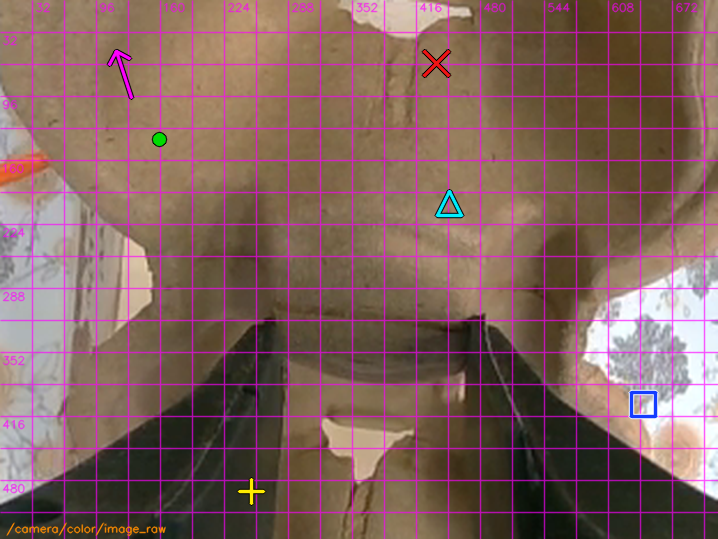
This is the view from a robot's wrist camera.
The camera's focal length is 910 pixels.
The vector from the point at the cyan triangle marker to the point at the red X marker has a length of 2.6 centimeters.
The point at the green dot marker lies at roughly 13.3 centimeters from the camera.
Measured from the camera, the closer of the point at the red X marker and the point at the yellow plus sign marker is the point at the yellow plus sign marker.
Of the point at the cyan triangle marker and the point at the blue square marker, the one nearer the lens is the point at the cyan triangle marker.
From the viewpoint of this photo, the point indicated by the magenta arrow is 12.1 centimeters away.
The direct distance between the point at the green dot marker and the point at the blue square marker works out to 48.8 centimeters.
